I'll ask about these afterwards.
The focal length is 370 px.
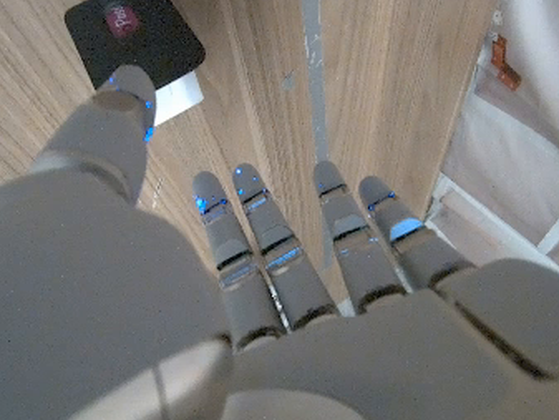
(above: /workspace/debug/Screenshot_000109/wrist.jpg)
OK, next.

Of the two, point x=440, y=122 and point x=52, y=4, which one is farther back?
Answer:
Point x=440, y=122.
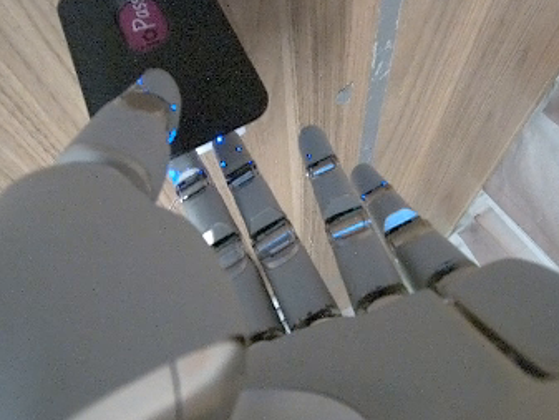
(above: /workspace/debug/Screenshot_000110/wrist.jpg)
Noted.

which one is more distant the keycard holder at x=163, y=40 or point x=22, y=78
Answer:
Point x=22, y=78.
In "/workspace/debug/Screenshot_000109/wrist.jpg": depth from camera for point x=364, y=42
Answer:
Approx. 394 millimetres.
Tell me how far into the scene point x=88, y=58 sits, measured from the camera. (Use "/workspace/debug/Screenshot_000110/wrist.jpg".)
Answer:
Approx. 148 millimetres.
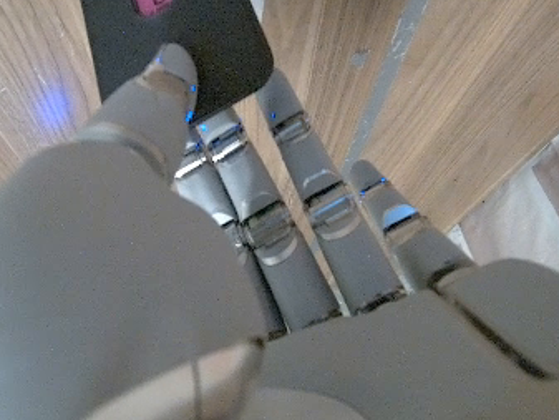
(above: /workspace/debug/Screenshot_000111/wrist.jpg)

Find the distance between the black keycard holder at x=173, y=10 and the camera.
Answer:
Approx. 133 millimetres.
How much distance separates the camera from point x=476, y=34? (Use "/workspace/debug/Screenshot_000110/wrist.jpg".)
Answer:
Approx. 319 millimetres.
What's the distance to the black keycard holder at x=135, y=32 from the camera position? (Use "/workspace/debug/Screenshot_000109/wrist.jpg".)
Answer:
Approx. 227 millimetres.
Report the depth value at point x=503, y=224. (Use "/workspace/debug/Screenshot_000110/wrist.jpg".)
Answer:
Approx. 644 millimetres.
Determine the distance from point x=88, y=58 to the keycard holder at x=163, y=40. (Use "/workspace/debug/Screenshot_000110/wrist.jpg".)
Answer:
Approx. 30 millimetres.
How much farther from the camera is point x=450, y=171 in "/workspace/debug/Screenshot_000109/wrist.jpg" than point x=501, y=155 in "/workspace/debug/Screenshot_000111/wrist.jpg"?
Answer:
211 millimetres.
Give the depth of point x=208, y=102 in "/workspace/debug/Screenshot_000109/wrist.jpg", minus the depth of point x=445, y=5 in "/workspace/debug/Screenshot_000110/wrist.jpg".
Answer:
63 millimetres.
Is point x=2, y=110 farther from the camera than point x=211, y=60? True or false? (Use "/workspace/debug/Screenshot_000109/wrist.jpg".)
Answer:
False.
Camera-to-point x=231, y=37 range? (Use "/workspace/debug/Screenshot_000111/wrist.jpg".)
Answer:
Approx. 124 millimetres.
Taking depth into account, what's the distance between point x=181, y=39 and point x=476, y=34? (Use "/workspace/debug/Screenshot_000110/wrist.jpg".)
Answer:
Approx. 273 millimetres.
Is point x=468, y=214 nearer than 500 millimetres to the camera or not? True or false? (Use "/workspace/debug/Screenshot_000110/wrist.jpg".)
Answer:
False.
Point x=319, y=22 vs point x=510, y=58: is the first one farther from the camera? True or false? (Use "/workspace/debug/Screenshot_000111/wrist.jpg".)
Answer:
False.
